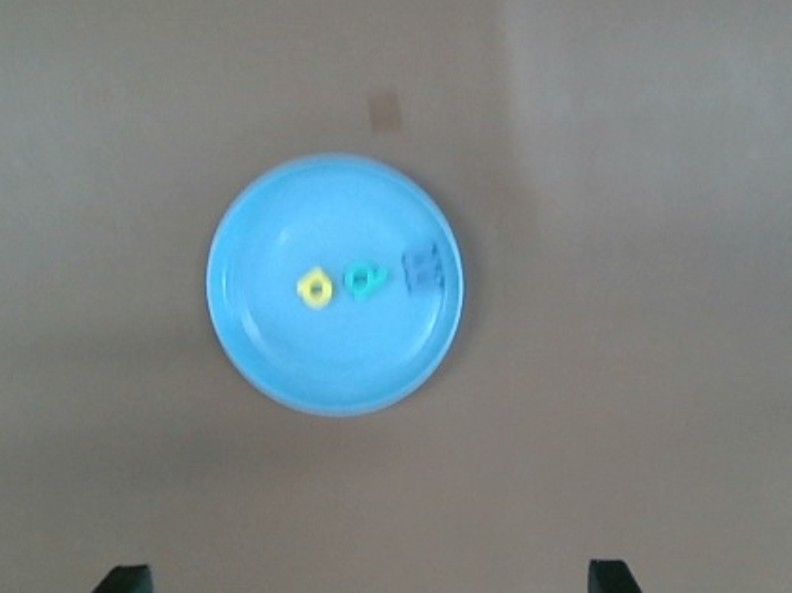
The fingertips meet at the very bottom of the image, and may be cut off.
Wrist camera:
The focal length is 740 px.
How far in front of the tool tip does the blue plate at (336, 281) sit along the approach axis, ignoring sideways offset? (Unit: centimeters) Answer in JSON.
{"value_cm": 42.4}
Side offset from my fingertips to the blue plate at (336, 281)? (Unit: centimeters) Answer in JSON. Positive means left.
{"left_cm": 5.7}
